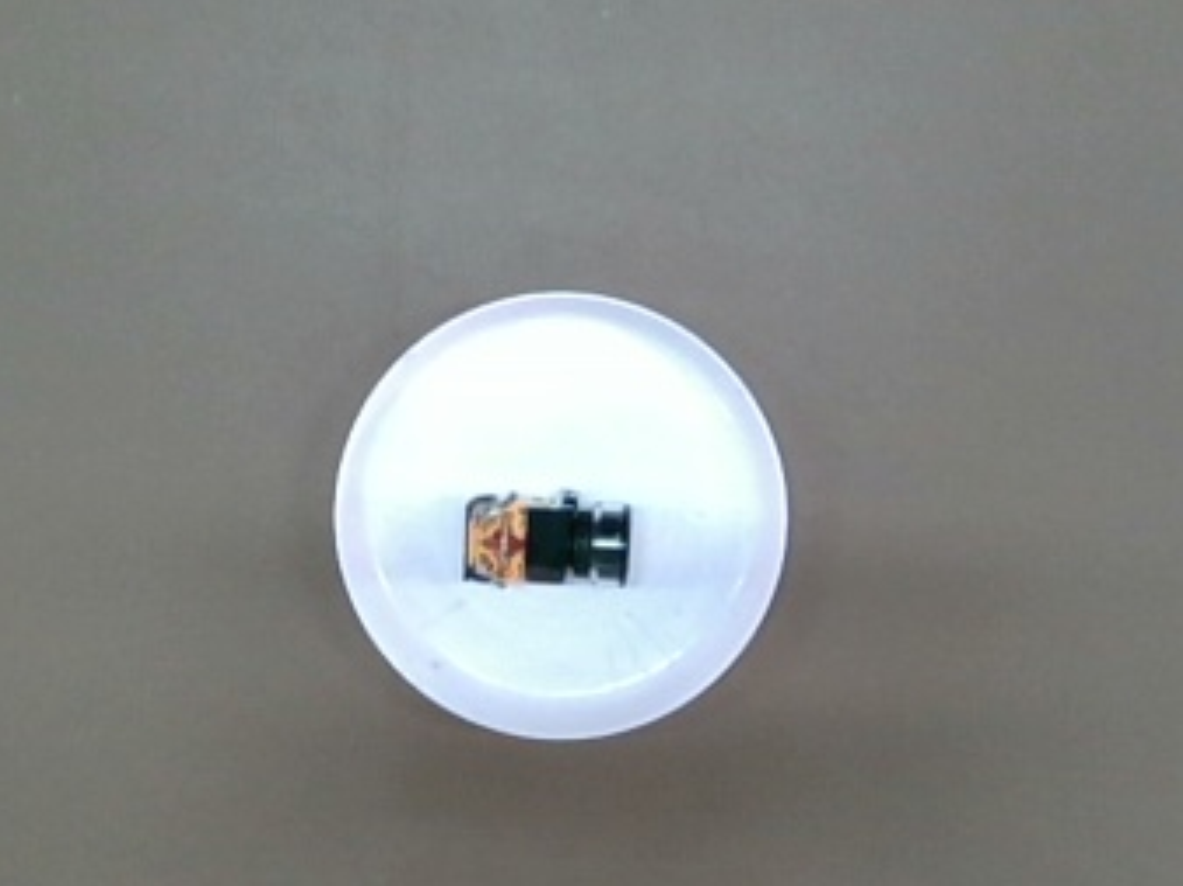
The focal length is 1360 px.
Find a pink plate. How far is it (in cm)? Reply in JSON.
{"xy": [663, 642], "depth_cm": 57.5}
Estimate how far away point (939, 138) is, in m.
0.552
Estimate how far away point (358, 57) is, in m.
0.548
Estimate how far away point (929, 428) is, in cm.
56.6
